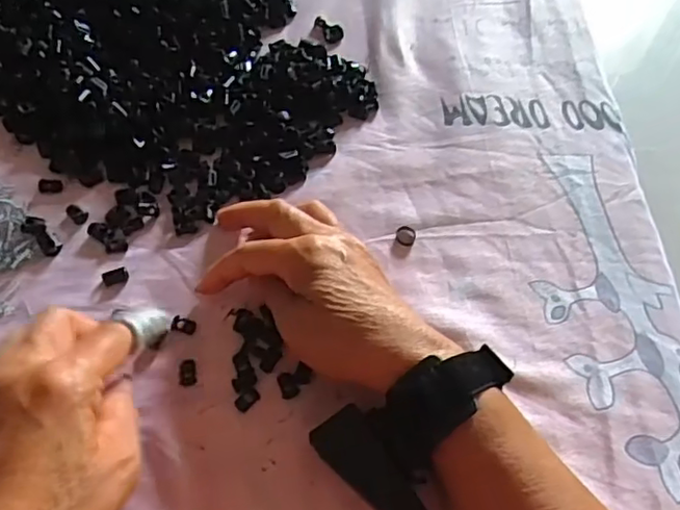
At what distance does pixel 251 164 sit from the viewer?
0.43 m

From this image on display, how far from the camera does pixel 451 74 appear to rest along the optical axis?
19.20 inches

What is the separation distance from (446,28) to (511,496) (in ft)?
1.21

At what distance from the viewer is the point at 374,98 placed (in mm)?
471

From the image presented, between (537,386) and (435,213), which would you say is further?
(435,213)

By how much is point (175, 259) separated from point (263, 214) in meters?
0.07

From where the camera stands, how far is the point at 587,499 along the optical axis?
299 millimetres

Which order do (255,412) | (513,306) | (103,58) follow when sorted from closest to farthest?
(255,412) < (513,306) < (103,58)

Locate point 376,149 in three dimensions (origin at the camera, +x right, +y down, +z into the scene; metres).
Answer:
(0.026, -0.076, 0.454)

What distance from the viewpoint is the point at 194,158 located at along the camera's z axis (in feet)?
1.44

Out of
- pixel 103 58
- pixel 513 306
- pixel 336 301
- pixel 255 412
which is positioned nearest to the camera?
pixel 336 301

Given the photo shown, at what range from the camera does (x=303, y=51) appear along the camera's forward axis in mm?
485

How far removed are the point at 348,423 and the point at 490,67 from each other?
1.016ft

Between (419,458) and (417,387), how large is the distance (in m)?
0.04

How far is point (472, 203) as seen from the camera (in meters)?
0.43

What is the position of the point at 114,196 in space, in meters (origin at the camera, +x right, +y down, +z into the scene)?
(-0.149, -0.039, 0.422)

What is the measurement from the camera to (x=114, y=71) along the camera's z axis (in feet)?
1.52

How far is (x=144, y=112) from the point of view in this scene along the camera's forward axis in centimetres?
43.8

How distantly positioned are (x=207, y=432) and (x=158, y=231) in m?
0.14

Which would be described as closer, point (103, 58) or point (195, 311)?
point (195, 311)

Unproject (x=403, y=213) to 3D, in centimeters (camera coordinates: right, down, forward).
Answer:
(4.3, -2.8, 42.8)

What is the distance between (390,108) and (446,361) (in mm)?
230

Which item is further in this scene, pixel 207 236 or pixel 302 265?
pixel 207 236
